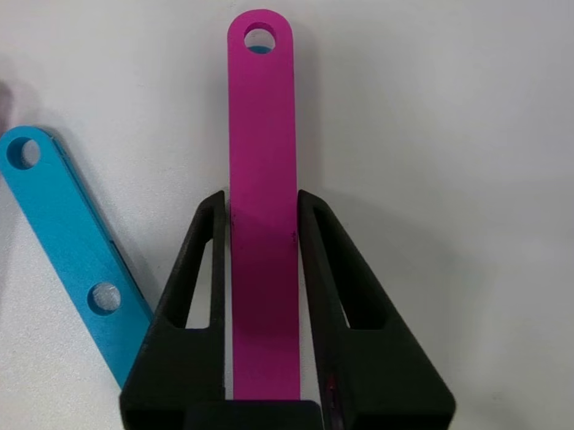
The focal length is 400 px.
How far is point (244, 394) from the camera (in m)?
0.116
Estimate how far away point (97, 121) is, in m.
0.127
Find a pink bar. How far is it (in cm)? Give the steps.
Location: (264, 179)
Edges: (230, 205), (296, 204)
Apparent span = √((296 − 230)² + (205 − 204)²) = 66 px
Physical span ≈ 1.9 cm
Distance = focal length × physical span / apparent span = 400 × 1.9 / 66 = 11.5 cm
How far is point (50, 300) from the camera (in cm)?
12.7
